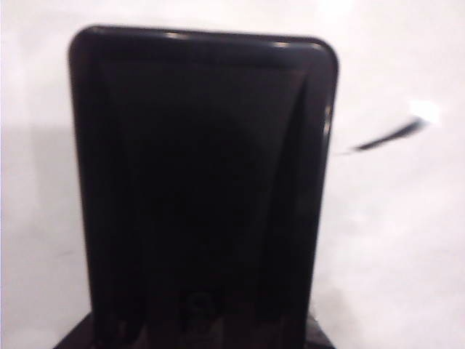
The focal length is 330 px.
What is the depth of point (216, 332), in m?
0.073
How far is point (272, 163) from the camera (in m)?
0.066
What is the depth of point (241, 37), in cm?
6.1
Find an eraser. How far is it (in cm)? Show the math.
Pixel: (203, 182)
Opposite edges: (81, 187), (322, 187)
Size in the image = 322 - 81 = 241 px
Physical size ~ 4.8 cm
Distance from the camera = focal length * physical size / size in the image = 330 * 4.8 / 241 = 6.6 cm
